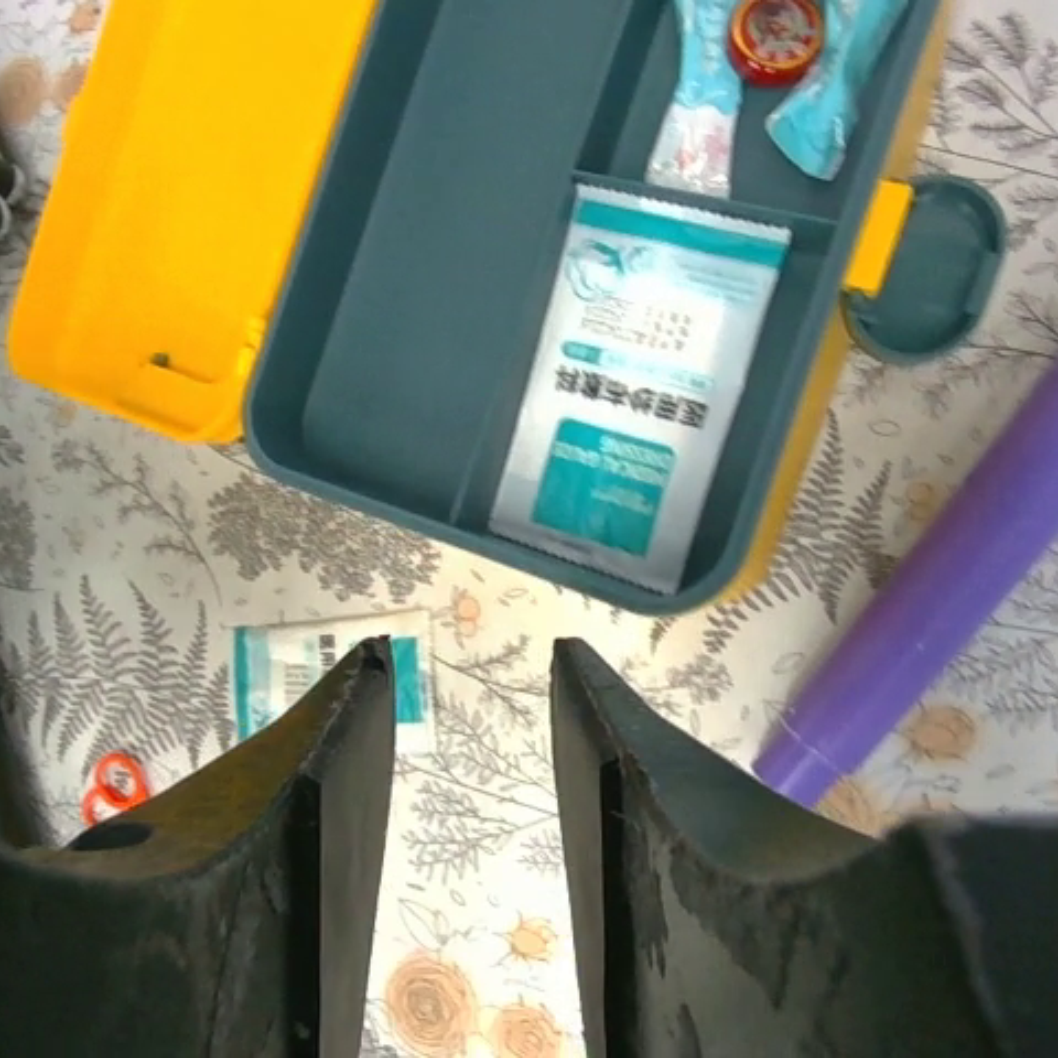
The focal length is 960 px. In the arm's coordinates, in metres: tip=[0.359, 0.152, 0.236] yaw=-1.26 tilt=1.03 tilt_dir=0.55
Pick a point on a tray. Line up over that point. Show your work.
Tray: pixel (459, 243)
Spot straight below the gripper: (703, 649)
Offset right in the image ≈ -0.055 m
Offset up in the image ≈ 0.127 m
Image right, in the arm's axes = (cos(yaw), sin(yaw)) = (cos(-1.26), sin(-1.26)) = (0.306, -0.952)
Image up, in the arm's axes = (-sin(yaw), cos(yaw)) = (0.952, 0.306)
Move = offset right · image right + offset up · image up = -0.055 · (0.306, -0.952) + 0.127 · (0.952, 0.306) = (0.104, 0.091) m
Target = tip + move = (0.359, 0.152) + (0.104, 0.091) = (0.463, 0.243) m
Length of the move = √(0.104² + 0.091²) = 0.138 m
Lined up before the move (within 0.02 m)? 0.138 ≥ 0.02, so no
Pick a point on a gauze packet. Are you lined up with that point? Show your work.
Gauze packet: pixel (646, 378)
Spot straight below the gripper: (703, 649)
Offset right in the image ≈ 0.004 m
Offset up in the image ≈ 0.077 m
Image right, in the arm's axes = (cos(yaw), sin(yaw)) = (cos(-1.26), sin(-1.26)) = (0.306, -0.952)
Image up, in the arm's axes = (-sin(yaw), cos(yaw)) = (0.952, 0.306)
Move = offset right · image right + offset up · image up = 0.004 · (0.306, -0.952) + 0.077 · (0.952, 0.306) = (0.075, 0.020) m
Target = tip + move = (0.359, 0.152) + (0.075, 0.020) = (0.434, 0.172) m
Length of the move = √(0.075² + 0.020²) = 0.078 m
Lined up (within 0.02 m)? 0.078 ≥ 0.02, so no
